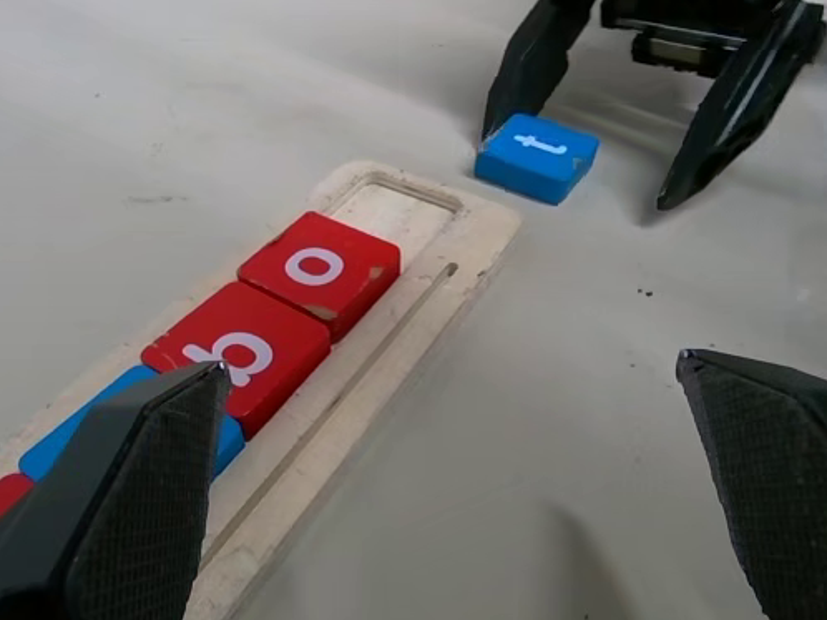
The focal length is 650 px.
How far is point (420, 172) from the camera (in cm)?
21.9
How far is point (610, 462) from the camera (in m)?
0.14
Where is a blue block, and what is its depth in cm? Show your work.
Position in the image: (537, 158)
Edge pixels: (486, 141), (583, 174)
Apparent size = sqrt((583 - 486)^2 + (174 - 141)^2) = 102 px
Physical size: about 3.3 cm
Depth = focal length * physical size / apparent size = 650 * 3.3 / 102 = 21.0 cm
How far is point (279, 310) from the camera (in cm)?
15.8
